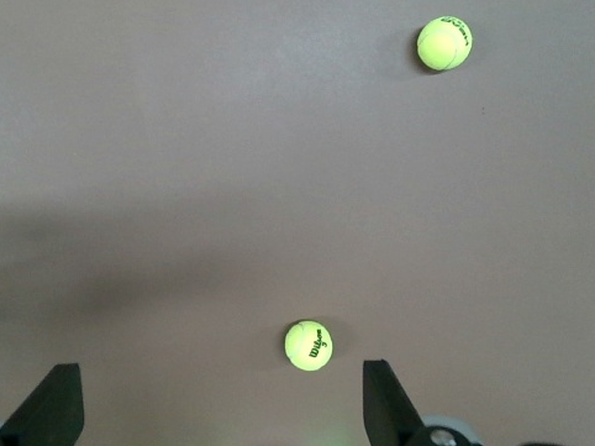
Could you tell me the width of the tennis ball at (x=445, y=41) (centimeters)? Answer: Around 6.6cm
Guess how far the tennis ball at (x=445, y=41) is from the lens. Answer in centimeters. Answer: Around 60.0cm
